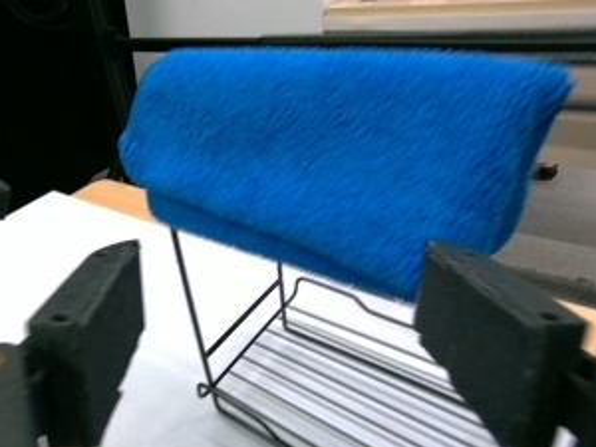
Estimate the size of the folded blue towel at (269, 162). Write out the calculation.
Physical size ≈ 15.8 cm
Opposite edges: (119, 150), (527, 184)
Size in pixels = sqrt((527 - 119)^2 + (184 - 150)^2) = 409 px
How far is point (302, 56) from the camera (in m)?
0.157
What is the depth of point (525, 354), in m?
0.064
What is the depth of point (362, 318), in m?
0.420
